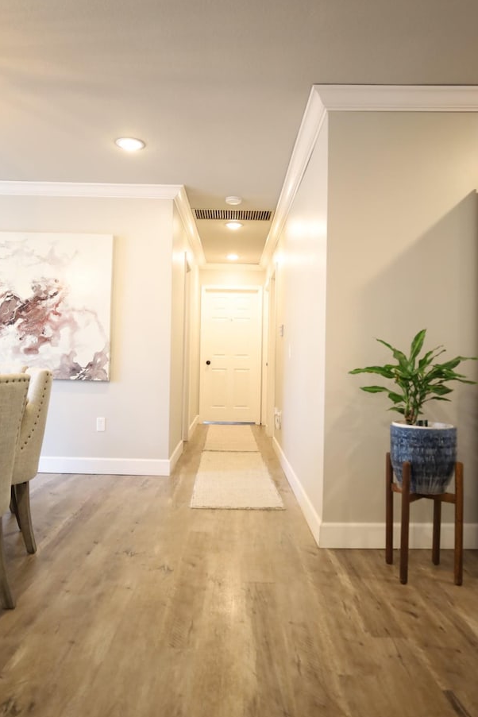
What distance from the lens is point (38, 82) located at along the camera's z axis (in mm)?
2356

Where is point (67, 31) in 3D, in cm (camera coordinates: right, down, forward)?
(-74, -141, 198)

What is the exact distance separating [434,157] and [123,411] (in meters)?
2.83

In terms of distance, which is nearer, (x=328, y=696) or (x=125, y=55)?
(x=328, y=696)

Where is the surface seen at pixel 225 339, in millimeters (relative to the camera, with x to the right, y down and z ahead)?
(-197, -288, 6938)

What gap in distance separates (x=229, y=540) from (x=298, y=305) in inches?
66.5

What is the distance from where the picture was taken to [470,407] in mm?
2392

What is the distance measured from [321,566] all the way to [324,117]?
2.29m

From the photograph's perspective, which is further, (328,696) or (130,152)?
(130,152)

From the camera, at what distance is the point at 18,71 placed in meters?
2.26

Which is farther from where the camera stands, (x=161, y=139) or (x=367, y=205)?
(x=161, y=139)

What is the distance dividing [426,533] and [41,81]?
3060 millimetres

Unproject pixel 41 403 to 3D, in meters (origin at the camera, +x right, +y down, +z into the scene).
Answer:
(-1.01, 0.23, 2.36)

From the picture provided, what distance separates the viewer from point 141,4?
1812 mm

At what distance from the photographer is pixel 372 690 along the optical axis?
1.35 meters

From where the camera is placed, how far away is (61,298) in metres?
3.75

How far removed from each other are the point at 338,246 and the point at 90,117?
5.40 ft

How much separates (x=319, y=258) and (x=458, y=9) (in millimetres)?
1197

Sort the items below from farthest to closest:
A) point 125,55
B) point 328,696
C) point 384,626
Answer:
point 125,55 → point 384,626 → point 328,696

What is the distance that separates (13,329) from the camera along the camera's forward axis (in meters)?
3.72

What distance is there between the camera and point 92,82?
2.35 metres

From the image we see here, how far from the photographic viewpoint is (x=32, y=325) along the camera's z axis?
3.73 m

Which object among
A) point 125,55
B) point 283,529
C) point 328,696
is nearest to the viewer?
point 328,696
